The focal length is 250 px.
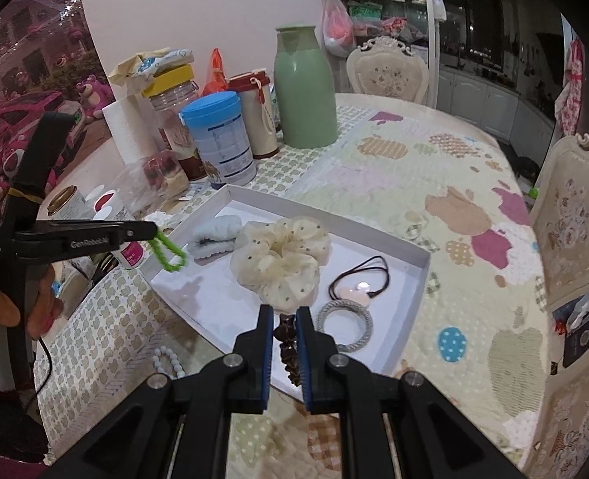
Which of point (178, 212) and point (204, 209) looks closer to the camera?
point (204, 209)

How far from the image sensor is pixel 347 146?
50.8 centimetres

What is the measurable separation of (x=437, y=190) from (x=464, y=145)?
0.275 metres

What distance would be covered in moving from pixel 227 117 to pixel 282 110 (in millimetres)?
165

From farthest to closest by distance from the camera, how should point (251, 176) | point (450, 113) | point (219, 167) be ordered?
point (450, 113), point (251, 176), point (219, 167)

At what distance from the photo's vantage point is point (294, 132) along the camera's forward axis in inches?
19.72

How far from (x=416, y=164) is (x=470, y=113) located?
2937mm

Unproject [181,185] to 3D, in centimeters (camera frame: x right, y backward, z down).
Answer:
(-22.5, -44.4, -11.1)

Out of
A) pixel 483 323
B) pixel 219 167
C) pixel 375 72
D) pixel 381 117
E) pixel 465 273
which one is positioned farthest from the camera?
pixel 375 72

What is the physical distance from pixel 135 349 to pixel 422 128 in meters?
0.793

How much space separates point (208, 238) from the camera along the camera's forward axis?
0.316 meters

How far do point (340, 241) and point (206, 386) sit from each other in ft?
0.927

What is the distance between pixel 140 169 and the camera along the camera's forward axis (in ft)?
1.361

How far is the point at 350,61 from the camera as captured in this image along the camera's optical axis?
3.562 feet

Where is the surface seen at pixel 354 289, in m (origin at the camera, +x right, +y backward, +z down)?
(0.071, -0.276, 0.058)

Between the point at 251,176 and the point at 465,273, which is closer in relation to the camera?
the point at 465,273

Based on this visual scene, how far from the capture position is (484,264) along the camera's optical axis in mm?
270

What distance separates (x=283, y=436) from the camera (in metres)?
0.177

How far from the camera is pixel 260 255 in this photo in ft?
0.921

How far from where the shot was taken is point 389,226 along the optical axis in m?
0.337

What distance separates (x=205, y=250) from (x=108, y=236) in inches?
7.38

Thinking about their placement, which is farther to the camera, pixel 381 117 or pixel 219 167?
pixel 381 117

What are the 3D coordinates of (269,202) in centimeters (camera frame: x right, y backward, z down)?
(-3.9, -37.4, -5.8)
